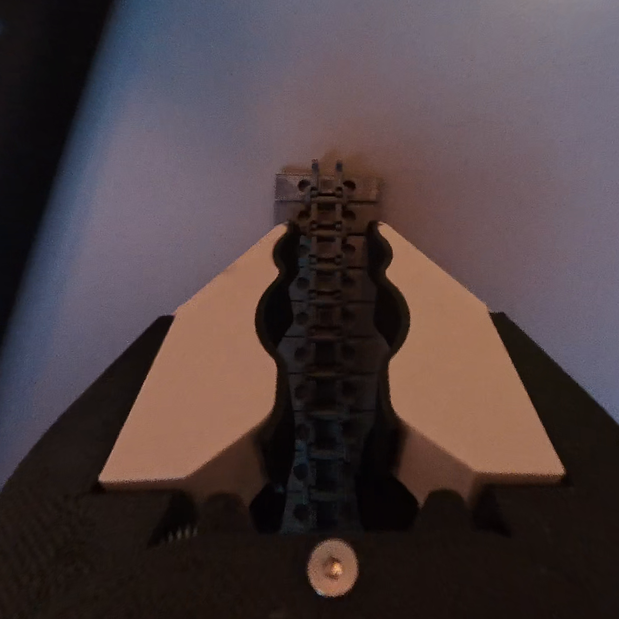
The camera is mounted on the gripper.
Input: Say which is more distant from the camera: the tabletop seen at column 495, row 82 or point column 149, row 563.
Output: The tabletop seen at column 495, row 82
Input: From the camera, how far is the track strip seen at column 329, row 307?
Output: 5.9 in
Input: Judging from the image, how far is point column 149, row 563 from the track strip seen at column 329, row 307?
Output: 4.0 in
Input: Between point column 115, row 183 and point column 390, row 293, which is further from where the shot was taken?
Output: Point column 115, row 183
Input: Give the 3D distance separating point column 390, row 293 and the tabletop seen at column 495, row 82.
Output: 4.5 in
